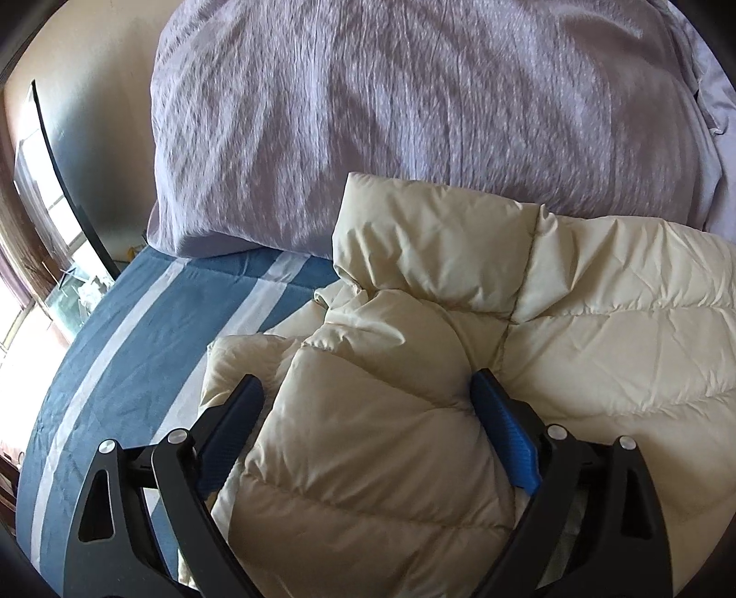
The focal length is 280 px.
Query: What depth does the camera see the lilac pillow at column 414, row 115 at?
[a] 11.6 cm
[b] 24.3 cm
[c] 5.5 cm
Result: a
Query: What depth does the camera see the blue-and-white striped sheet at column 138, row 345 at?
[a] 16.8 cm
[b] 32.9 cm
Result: a
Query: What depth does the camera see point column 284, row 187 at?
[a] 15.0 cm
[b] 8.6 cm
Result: a
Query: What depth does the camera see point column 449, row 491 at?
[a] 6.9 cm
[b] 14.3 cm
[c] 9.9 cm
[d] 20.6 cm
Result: a
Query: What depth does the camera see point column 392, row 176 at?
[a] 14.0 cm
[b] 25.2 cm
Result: a
